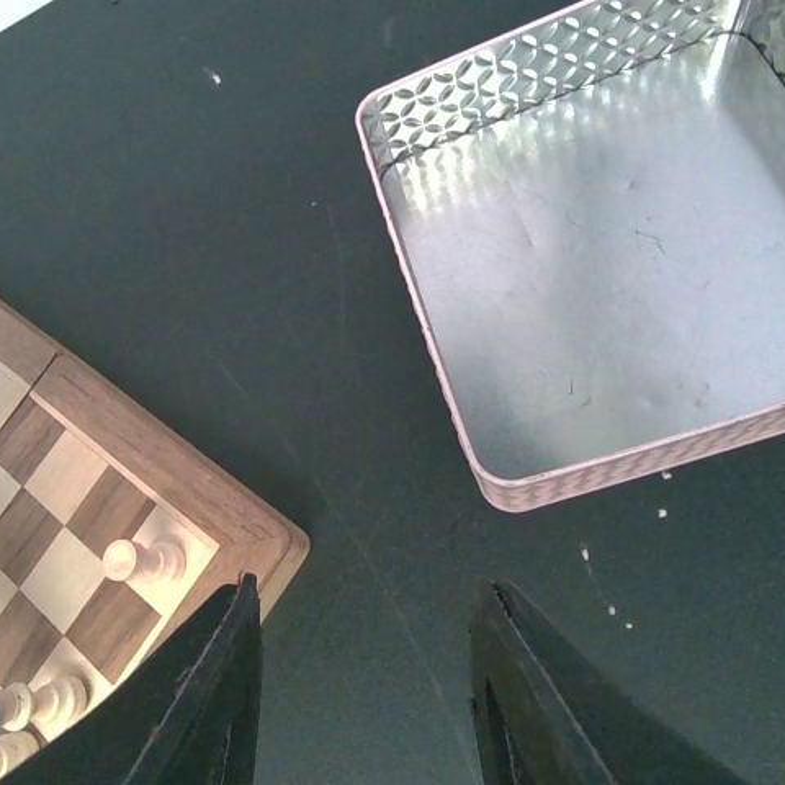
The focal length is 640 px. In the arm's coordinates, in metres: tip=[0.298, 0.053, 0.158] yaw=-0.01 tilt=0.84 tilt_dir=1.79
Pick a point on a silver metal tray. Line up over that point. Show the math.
Silver metal tray: pixel (486, 475)
Where the gripper would land: (463, 626)
Offset right in the image: about 0.015 m
Offset up in the image: about 0.043 m
Image right, in the arm's axes = (cos(yaw), sin(yaw)) = (cos(-0.01), sin(-0.01)) = (1.000, -0.010)
Image up, in the arm's axes = (-sin(yaw), cos(yaw)) = (0.010, 1.000)
Move = offset right * image right + offset up * image up = 0.015 * (1.000, -0.010) + 0.043 * (0.010, 1.000) = (0.015, 0.043) m
Target = tip + move = (0.298, 0.053) + (0.015, 0.043) = (0.313, 0.096) m
Length of the move = sqrt(0.015^2 + 0.043^2) = 0.046 m
Lined up before moving (within 0.02 m)? 0.046 >= 0.02, so no
